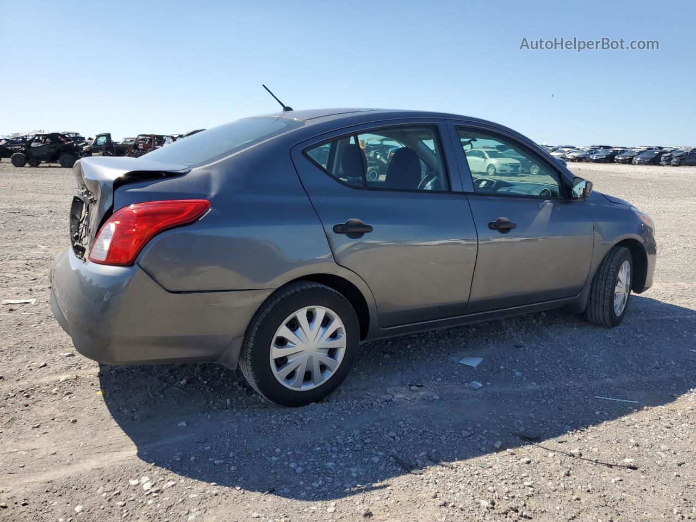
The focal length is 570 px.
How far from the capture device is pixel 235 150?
322 cm

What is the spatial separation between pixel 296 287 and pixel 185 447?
989mm

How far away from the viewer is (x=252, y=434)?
3018mm

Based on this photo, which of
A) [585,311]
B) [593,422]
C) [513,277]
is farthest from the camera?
[585,311]

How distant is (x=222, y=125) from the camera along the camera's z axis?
3.99 m

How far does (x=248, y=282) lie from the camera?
297cm

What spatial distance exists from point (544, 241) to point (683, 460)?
1731 mm

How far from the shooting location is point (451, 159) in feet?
12.7

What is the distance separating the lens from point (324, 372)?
3340mm

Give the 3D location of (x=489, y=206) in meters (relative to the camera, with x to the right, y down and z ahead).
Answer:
(0.97, -0.37, 3.91)

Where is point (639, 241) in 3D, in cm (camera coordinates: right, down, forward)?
(250, -17, 489)

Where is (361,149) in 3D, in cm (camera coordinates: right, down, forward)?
(8, -68, 350)

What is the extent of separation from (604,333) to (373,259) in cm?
249

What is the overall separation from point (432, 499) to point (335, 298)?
47.4 inches

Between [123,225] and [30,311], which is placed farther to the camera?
[30,311]

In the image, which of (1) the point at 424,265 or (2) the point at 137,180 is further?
(1) the point at 424,265

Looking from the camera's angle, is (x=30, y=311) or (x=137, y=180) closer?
(x=137, y=180)

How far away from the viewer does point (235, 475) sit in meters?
2.66

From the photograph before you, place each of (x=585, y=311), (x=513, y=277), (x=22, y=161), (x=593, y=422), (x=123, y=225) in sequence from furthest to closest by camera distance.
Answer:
(x=22, y=161) → (x=585, y=311) → (x=513, y=277) → (x=593, y=422) → (x=123, y=225)

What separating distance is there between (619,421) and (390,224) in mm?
1744

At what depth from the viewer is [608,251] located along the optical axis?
4.72 meters

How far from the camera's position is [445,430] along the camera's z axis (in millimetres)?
3123

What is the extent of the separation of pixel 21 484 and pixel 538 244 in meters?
3.43
